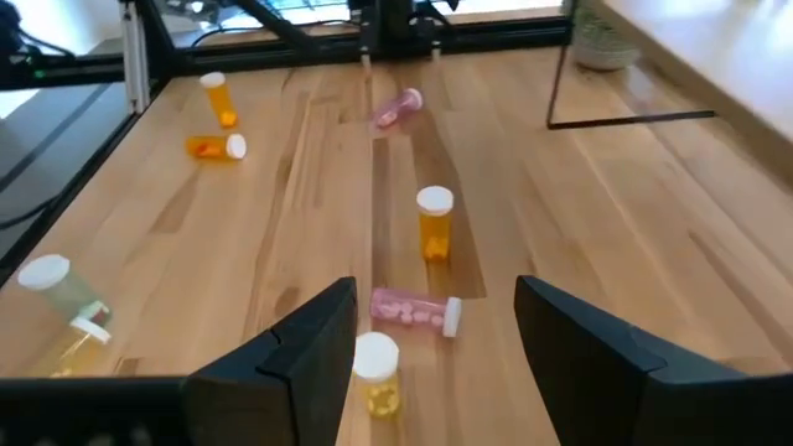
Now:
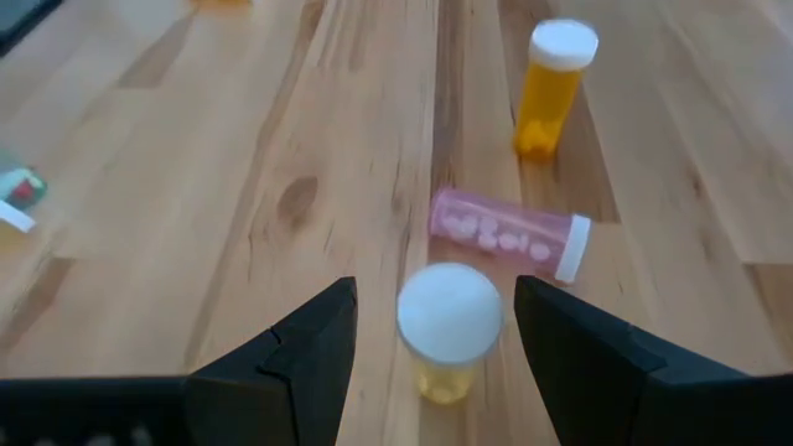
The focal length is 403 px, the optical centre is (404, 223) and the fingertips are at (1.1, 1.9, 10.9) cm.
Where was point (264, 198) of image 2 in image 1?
[264, 306]
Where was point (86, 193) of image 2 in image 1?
[141, 313]
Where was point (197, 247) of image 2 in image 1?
[223, 343]
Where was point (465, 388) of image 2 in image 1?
[395, 404]
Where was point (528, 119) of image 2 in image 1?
[428, 237]
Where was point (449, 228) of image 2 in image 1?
[383, 312]
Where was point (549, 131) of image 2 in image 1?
[441, 244]
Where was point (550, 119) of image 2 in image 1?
[441, 236]
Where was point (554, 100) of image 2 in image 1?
[439, 228]
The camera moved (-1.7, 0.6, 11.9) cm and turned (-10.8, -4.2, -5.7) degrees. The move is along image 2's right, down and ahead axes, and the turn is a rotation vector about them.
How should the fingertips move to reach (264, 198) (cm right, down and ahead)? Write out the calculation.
Match in image 1: (264, 306)
Lens distortion: small
Without the rotation = (264, 306) rotated by (10.8, 4.2, 5.7) degrees = (295, 216)
Shift in x = 295 - 264 = 31 px
Pixels from centre = 295 - 404 = -109 px
Depth = (focal length * move right - pixels from centre * move ahead) / shift = (403 * (-1.7) - (-109) * 11.9) / 31 = (-685.1 - (-1297.1)) / 31 = 612 / 31 = 19.7 cm
Right of the camera = (x - centre x) * depth / focal length = (264 - 404) * 19.7 / 403 = -6.8 cm
Down from the camera = (y - centre y) * depth / focal length = (198 - 223) * 19.7 / 403 = -1.2 cm
Offset = (right, down, depth) - fingertips = (-6.8, -1.2, 19.7) - (1.1, 1.9, 10.9) = (-7.9, -3.1, 8.8) cm
Would closing now pinch that exact spot? no
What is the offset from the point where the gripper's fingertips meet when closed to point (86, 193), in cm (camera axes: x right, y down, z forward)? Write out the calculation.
Match in image 1: (141, 313)
Lens distortion: small
Without the rotation = (141, 313) rotated by (10.8, 4.2, 5.7) degrees = (182, 210)
Shift in x = 182 - 86 = 96 px
Pixels from centre = 182 - 404 = -222 px
Depth = (focal length * move right - pixels from centre * move ahead) / shift = (403 * (-1.7) - (-222) * 11.9) / 96 = (-685.1 - (-2641.8)) / 96 = 1956.7 / 96 = 20.4 cm
Right of the camera ~ -16.4 cm
Down from the camera ~ -1.5 cm
Offset = (right, down, depth) - fingertips = (-16.4, -1.5, 20.4) - (1.1, 1.9, 10.9) = (-17.5, -3.4, 9.5) cm
Would closing now pinch that exact spot? no
